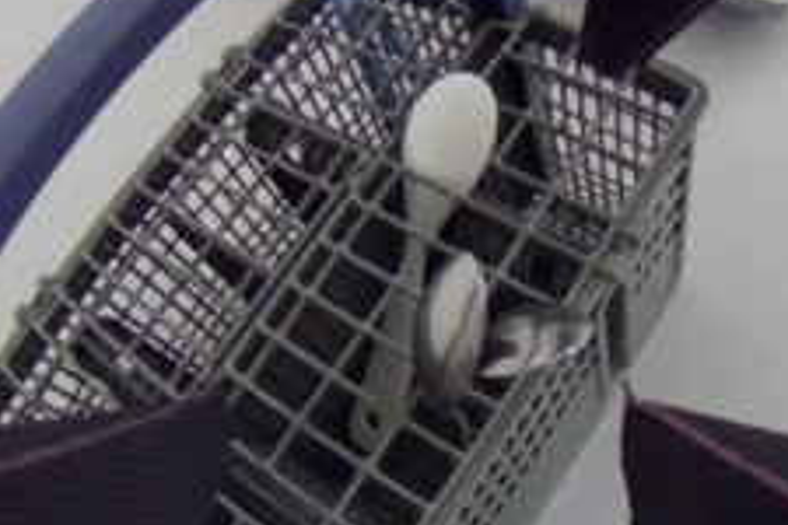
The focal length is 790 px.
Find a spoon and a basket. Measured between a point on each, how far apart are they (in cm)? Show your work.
Spoon: pixel (450, 131), depth ≈ 21.8 cm
Basket: pixel (215, 288), depth ≈ 21.7 cm
Difference in the image plane ≈ 8.0 cm
Depth difference = 21.8 - 21.7 = 0.1 cm
Straight-line distance = √(difference in the image plane² + depth difference²) = √(8.0² + 0.1²) = 8.0 cm
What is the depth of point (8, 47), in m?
0.50
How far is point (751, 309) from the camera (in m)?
0.30
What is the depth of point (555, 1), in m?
0.41
